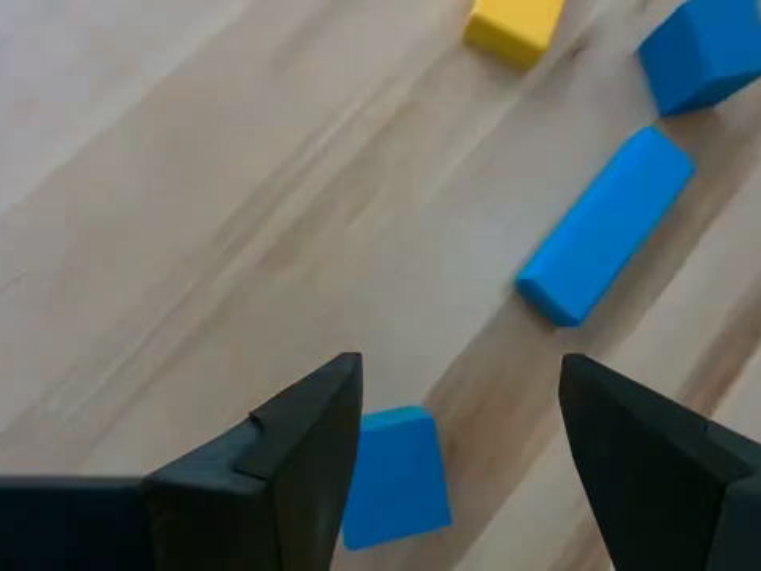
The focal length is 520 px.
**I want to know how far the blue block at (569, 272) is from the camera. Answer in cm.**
16.8 cm or so.

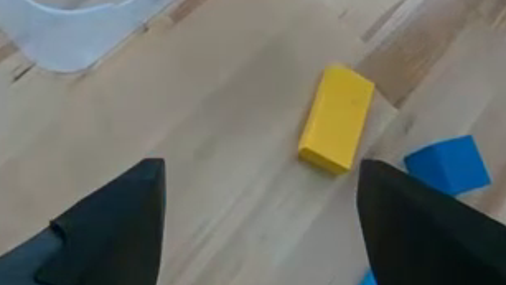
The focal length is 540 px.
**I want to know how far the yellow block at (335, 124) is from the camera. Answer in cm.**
30.6 cm or so.

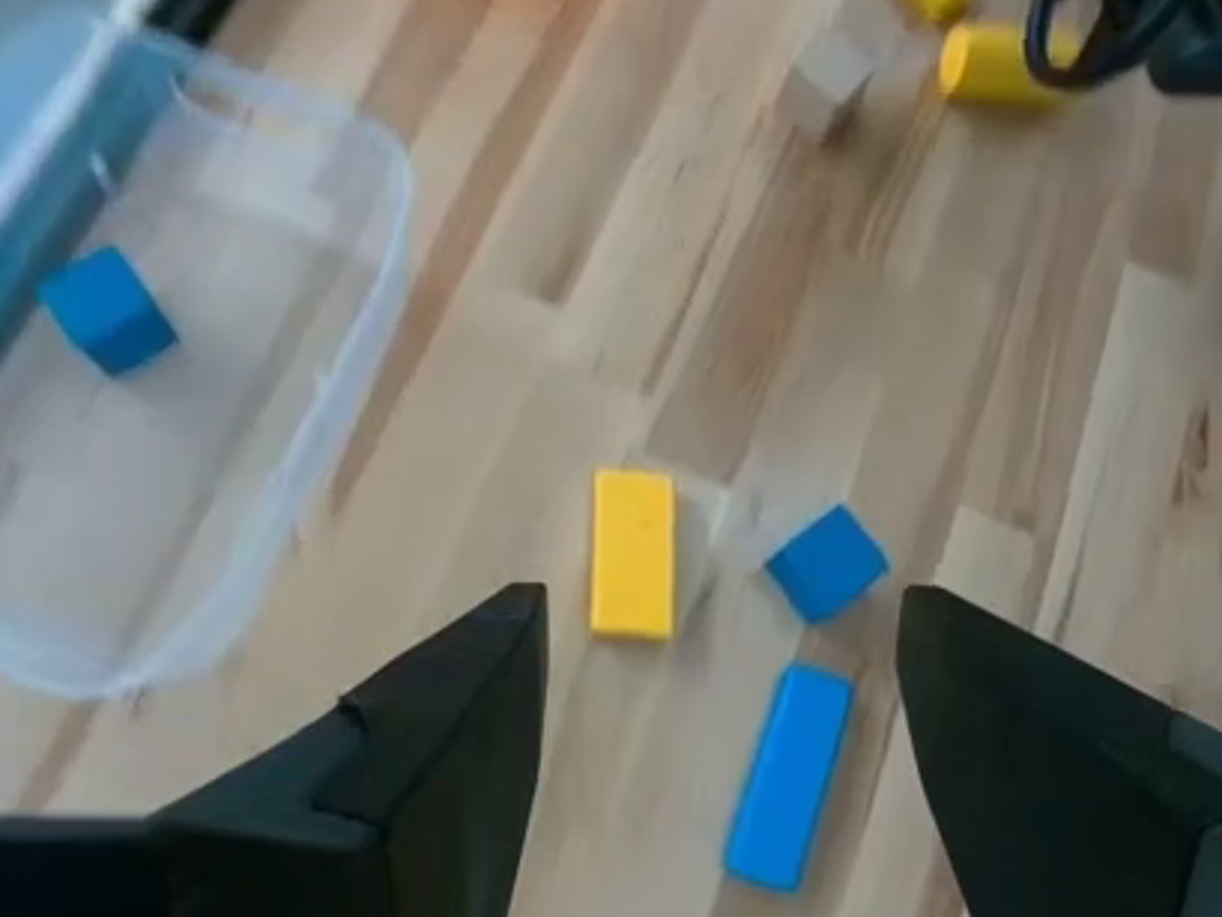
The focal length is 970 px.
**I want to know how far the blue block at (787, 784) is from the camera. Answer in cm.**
33.8 cm or so.

